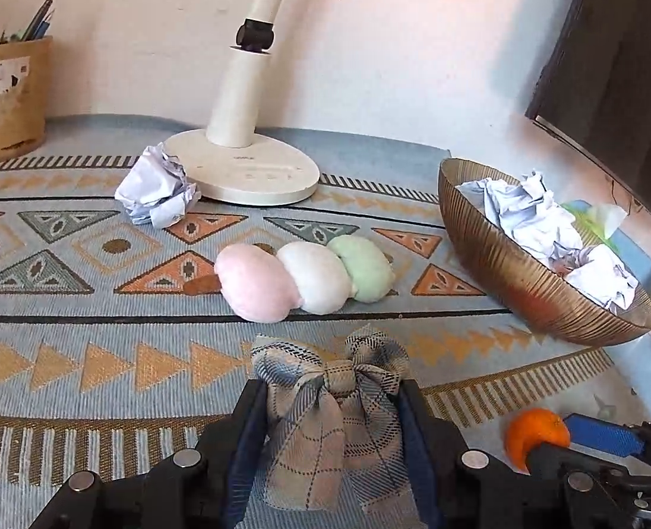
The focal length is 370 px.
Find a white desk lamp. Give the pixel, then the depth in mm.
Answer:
[249, 160], 331 mm

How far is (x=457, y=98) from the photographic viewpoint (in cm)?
47.3

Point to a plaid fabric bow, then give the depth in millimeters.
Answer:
[338,422], 105 millimeters

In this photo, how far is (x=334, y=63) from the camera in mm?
399

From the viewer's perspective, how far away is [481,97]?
480 millimetres

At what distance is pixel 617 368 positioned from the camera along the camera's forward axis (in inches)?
11.03

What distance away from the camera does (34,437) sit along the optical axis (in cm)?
10.1

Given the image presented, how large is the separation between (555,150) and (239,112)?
1.945 ft

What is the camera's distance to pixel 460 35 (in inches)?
16.02

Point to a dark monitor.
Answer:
(641, 47)

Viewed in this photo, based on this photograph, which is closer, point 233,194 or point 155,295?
point 155,295

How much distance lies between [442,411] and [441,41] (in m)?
0.46

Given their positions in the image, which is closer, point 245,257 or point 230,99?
point 245,257

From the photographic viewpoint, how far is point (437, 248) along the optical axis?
342 millimetres

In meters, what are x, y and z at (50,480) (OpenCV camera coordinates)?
(-0.106, 0.079, 0.091)

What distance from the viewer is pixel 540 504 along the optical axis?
0.185ft

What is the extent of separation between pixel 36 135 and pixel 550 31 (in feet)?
2.35

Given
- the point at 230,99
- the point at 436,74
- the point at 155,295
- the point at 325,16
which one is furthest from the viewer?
the point at 436,74

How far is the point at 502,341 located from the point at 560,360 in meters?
0.07

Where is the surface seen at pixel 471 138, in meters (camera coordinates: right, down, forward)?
(0.229, -0.203, 0.524)

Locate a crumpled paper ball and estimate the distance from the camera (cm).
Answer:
[155, 185], 20.9 cm
